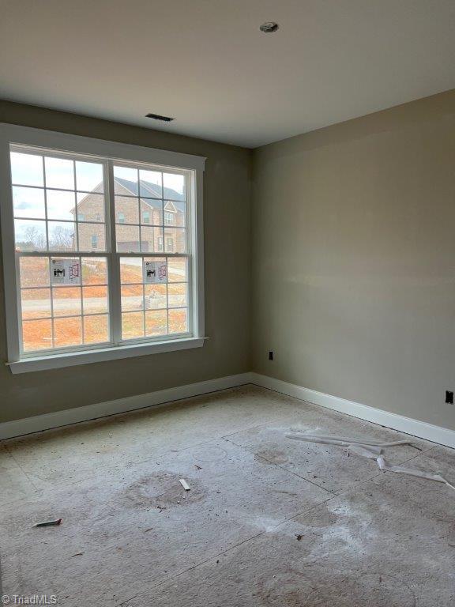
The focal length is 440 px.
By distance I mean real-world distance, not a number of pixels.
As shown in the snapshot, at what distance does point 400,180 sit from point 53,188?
297 cm

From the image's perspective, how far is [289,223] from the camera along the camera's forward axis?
15.4 ft

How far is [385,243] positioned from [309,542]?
2527mm

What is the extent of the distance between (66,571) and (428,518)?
1.98 meters

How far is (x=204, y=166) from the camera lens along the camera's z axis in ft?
15.3

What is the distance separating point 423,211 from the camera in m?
3.54

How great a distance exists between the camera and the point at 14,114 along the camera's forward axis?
3.54 metres

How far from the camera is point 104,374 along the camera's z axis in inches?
163

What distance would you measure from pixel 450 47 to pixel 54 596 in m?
3.58

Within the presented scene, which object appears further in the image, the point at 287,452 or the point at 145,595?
the point at 287,452

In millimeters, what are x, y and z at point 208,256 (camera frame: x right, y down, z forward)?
(-204, -516, 4809)

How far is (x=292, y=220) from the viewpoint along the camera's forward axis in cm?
466

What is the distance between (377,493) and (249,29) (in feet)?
9.37

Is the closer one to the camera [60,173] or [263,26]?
[263,26]

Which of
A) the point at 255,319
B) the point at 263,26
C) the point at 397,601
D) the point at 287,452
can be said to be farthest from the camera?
the point at 255,319

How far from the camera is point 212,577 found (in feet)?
6.78

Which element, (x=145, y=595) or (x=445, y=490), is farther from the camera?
(x=445, y=490)

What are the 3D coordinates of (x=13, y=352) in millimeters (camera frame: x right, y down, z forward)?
(-1770, 402, 3625)

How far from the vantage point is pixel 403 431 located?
375 cm

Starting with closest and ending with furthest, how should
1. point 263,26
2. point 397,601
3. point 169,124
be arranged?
point 397,601
point 263,26
point 169,124

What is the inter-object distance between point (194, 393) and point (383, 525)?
2642mm

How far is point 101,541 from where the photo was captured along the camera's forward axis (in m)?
2.34

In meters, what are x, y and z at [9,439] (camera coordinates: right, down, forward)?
(-1.80, 1.13, 3.62)
